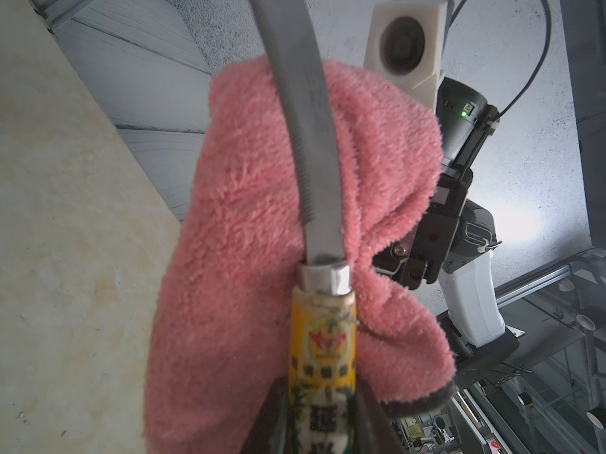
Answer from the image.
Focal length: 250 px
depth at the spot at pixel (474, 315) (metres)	0.31
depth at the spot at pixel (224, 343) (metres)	0.08
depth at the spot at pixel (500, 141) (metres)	0.59
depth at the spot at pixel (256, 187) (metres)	0.07
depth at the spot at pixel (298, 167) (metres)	0.07
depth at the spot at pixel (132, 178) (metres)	0.49
